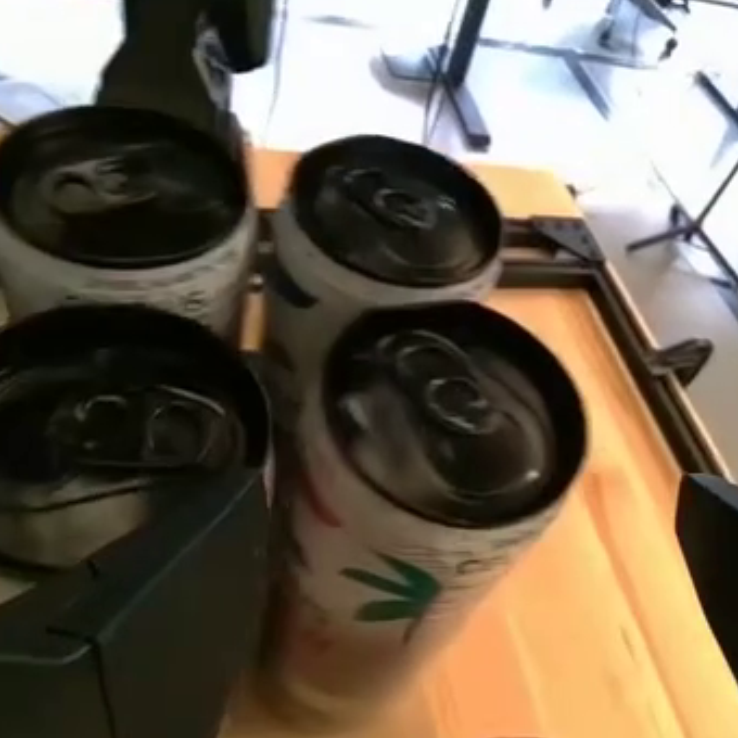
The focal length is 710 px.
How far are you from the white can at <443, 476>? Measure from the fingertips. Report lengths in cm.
2.1
